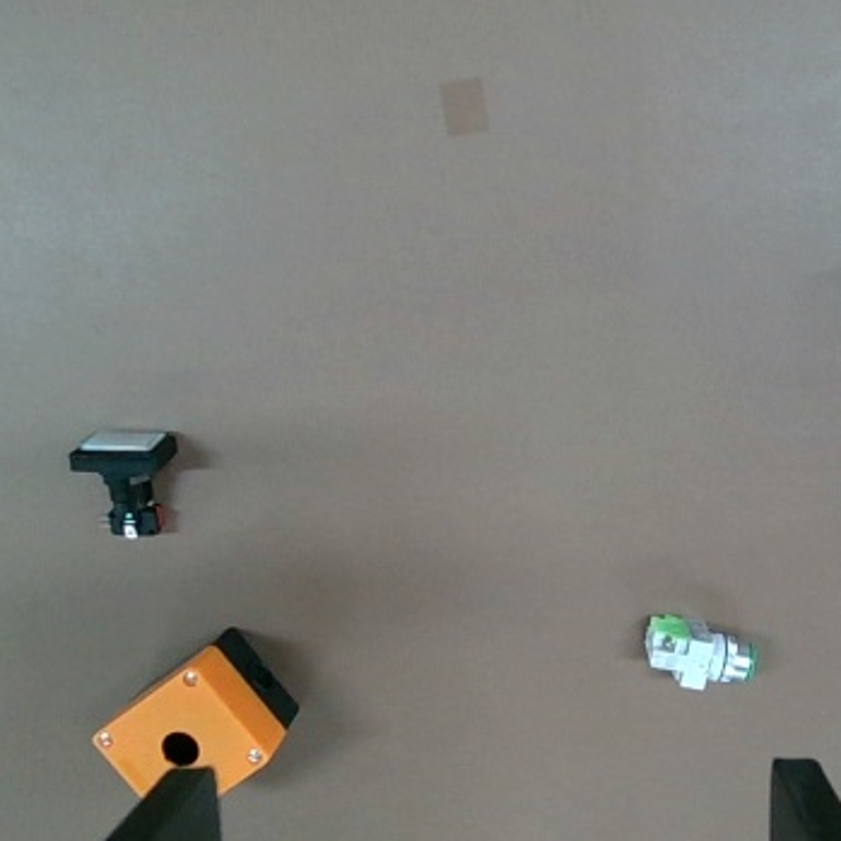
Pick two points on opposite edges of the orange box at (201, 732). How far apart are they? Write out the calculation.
Physical size ≈ 7.3 cm
Opposite edges: (160, 679), (239, 780)
Size in pixels = √((239 - 160)² + (780 - 679)²) = 128 px
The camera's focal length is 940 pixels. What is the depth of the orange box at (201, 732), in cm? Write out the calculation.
Distance from the camera = focal length × physical size / size in pixels = 940 × 7.3 / 128 = 53.6 cm
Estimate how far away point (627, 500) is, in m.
0.567
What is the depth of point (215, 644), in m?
0.555
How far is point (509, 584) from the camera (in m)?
0.577
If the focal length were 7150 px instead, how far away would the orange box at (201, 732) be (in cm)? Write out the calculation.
Distance from the camera = focal length × physical size / size in pixels = 7150 × 7.3 / 128 = 407.8 cm
